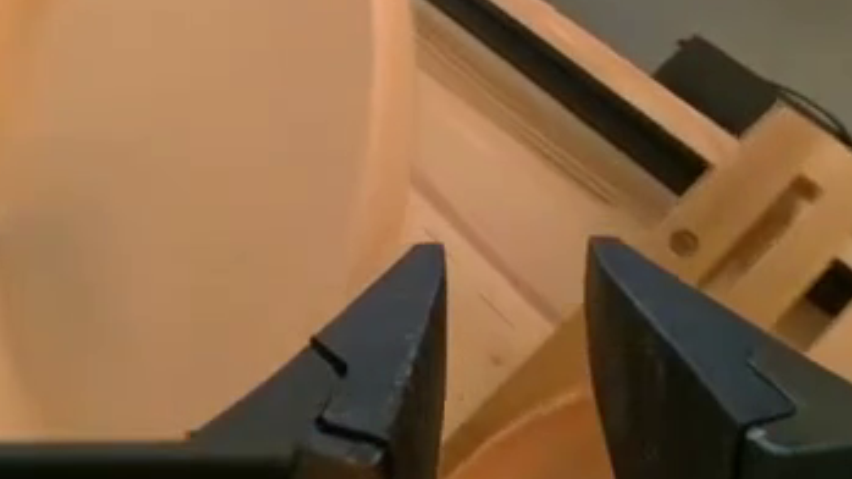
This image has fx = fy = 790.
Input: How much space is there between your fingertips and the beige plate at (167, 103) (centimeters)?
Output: 12.2 cm
